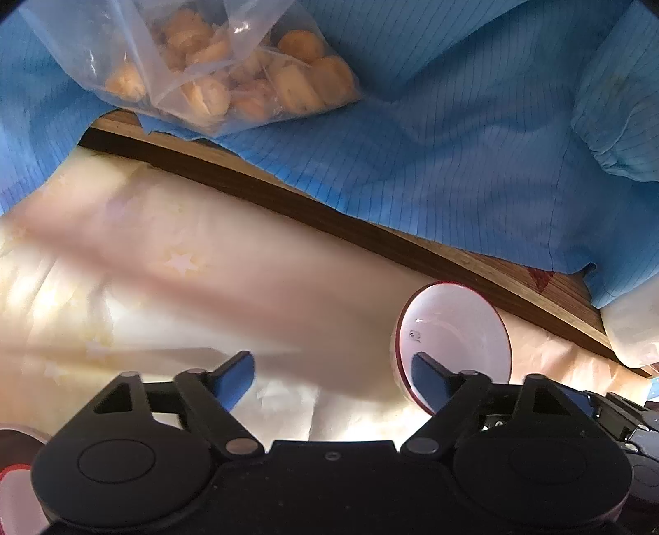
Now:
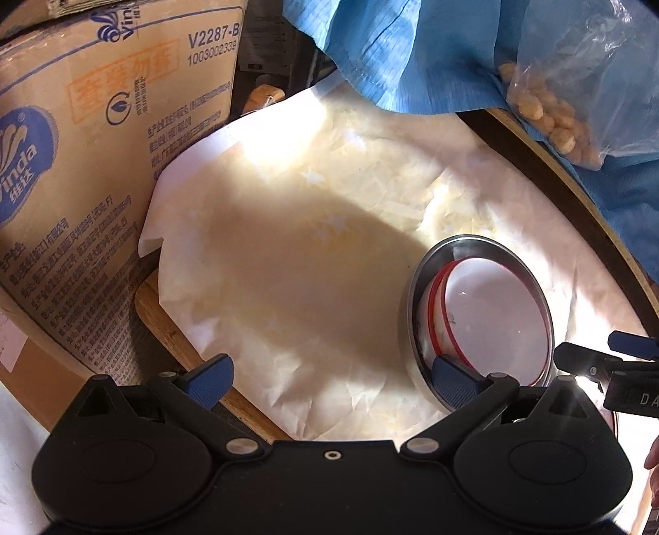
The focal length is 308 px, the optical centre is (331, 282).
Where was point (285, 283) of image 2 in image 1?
out of view
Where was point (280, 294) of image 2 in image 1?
out of view
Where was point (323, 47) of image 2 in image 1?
out of view
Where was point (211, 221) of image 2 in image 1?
out of view
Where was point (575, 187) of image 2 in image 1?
[263, 174]
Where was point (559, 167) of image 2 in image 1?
[216, 152]
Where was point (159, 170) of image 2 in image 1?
out of view
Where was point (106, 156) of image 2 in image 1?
out of view
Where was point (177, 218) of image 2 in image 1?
out of view
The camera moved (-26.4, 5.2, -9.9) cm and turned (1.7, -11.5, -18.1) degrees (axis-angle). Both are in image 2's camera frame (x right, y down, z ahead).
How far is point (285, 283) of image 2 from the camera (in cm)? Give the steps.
In image 1: out of view, so can't triangulate
Depth ≈ 20.3 cm
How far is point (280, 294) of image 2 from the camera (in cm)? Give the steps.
In image 1: out of view, so can't triangulate
Depth ≈ 19.9 cm
